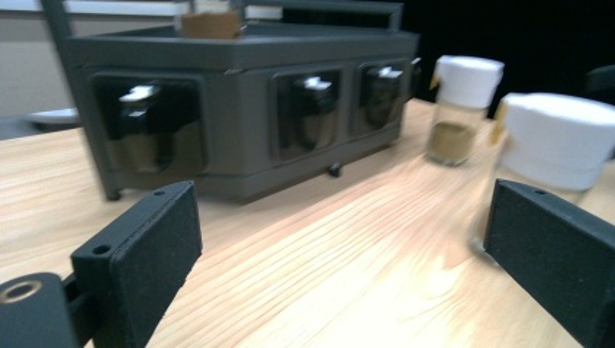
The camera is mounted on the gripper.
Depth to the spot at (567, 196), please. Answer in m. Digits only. 0.203
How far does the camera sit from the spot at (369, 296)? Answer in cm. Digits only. 20.9
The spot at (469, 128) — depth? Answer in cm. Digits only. 36.8
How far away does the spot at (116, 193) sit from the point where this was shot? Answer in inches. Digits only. 11.2
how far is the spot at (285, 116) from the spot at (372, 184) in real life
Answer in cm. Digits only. 13.3
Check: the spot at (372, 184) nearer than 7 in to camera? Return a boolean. False
